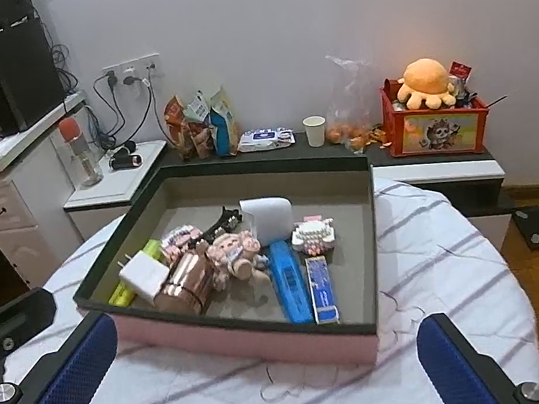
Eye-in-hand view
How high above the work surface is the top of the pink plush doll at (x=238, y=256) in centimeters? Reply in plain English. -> The top of the pink plush doll at (x=238, y=256) is 5.9 cm above the work surface.
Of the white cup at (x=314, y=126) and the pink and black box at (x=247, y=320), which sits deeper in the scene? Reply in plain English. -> Checking the white cup at (x=314, y=126) against the pink and black box at (x=247, y=320), the farther from the camera turns out to be the white cup.
